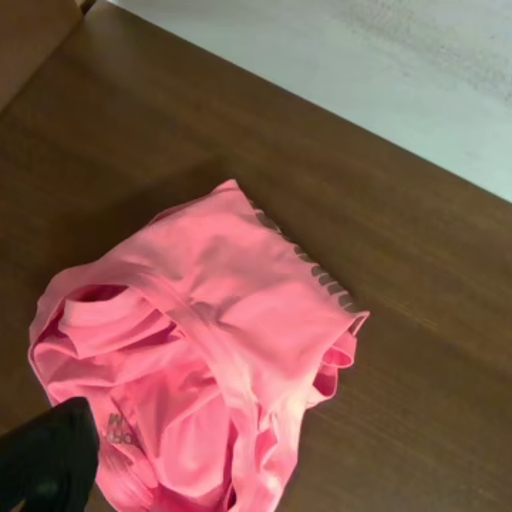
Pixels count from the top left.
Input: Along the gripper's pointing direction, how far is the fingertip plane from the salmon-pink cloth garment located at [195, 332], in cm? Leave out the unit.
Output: 19.2
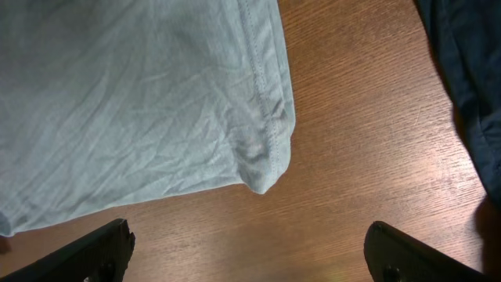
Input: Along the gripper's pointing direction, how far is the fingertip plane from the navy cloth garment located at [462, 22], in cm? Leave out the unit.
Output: 11.0
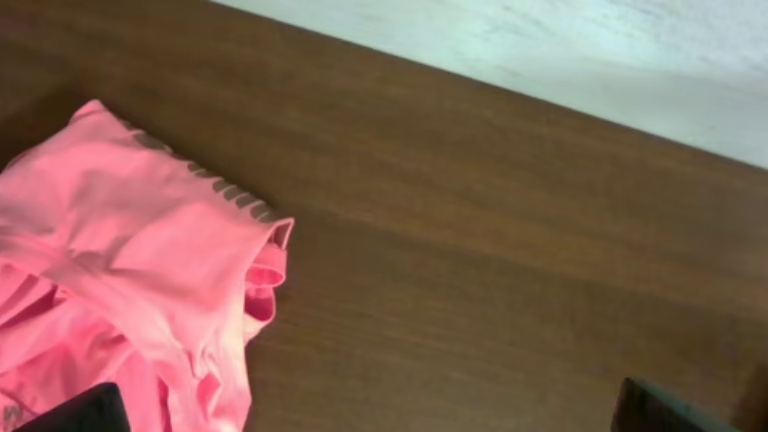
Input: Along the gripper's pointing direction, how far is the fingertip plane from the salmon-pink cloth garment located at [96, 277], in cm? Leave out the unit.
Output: 17.7
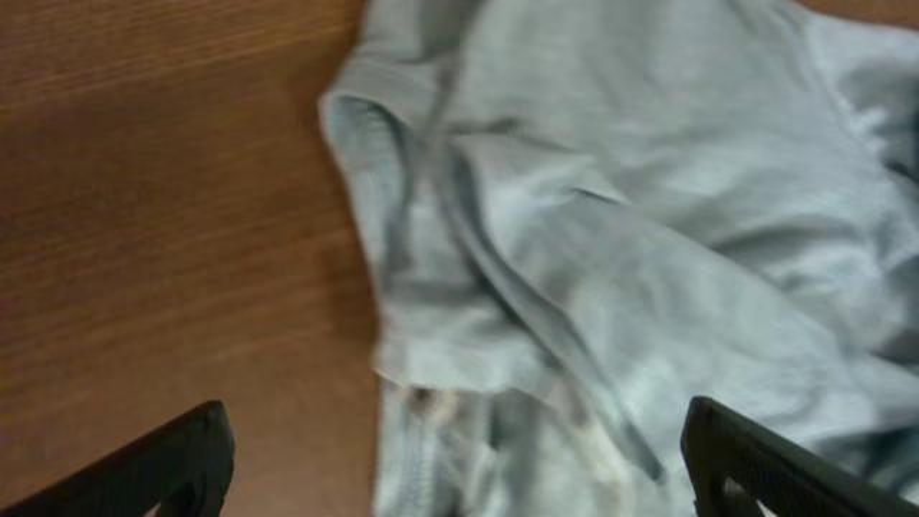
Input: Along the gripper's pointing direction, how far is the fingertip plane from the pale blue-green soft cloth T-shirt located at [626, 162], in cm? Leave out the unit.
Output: 10.1
